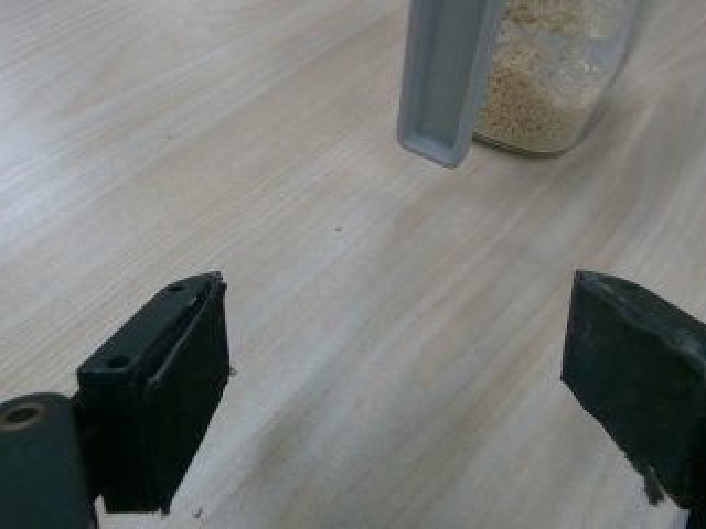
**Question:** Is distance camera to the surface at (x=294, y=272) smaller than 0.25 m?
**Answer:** yes

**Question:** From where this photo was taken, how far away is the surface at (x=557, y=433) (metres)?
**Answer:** 0.122 m or so.

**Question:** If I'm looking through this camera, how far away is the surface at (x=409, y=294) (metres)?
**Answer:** Roughly 0.146 m from the viewpoint.

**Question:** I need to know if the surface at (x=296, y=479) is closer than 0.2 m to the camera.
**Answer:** yes

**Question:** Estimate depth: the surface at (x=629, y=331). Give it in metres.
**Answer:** 0.076 m.

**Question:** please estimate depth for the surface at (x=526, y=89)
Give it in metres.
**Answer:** That's 0.153 m.

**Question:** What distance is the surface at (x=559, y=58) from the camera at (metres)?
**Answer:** Depth: 0.143 m.

